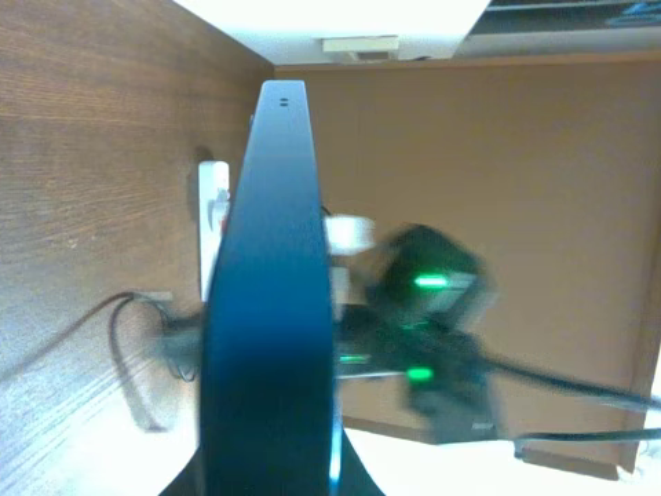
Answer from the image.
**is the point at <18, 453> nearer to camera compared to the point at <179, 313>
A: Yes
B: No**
A

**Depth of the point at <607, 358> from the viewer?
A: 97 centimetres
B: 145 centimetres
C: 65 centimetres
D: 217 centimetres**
A

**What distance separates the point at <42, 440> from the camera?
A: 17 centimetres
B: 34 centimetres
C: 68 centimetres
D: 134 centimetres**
B

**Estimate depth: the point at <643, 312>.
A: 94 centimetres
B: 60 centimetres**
A

